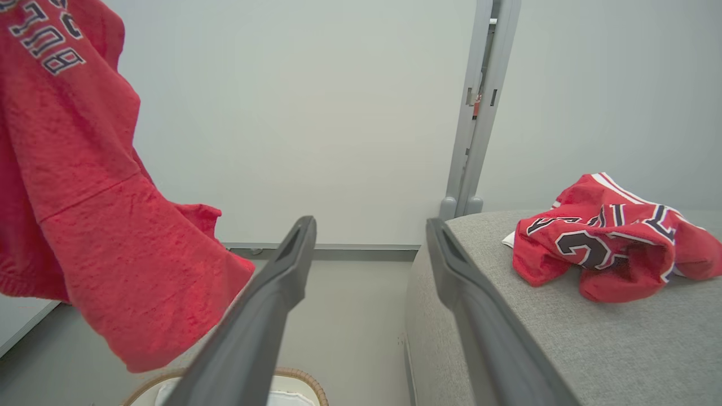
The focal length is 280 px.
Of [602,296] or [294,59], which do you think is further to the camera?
[294,59]

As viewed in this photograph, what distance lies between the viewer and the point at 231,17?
1.756 feet

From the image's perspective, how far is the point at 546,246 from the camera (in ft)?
0.939

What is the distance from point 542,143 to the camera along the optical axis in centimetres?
64.6

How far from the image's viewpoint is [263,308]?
0.232 ft

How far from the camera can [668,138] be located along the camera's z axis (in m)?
0.627

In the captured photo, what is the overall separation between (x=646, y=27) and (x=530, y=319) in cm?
67.4

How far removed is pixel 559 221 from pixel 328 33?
52.3 cm

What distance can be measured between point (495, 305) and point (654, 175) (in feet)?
3.078

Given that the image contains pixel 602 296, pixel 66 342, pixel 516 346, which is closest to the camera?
pixel 516 346

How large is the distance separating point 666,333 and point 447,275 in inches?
11.81

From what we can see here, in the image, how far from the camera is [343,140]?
2.147 feet

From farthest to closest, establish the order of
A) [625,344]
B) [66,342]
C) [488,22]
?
[66,342], [488,22], [625,344]

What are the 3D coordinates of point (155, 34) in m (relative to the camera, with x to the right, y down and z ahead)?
(-0.419, -0.345, 0.548)

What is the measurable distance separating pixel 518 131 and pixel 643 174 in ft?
1.207

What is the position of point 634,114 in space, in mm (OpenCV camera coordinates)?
(627, -202, 604)

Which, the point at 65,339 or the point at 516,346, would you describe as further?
the point at 65,339

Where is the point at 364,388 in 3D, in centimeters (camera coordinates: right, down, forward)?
(0.9, 36.1, 53.1)

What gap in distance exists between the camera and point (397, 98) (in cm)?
60.8

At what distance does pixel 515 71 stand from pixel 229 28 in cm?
59.4

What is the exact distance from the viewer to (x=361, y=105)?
616 millimetres

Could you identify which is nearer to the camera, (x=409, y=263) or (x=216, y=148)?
(x=216, y=148)

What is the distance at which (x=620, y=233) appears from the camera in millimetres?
222
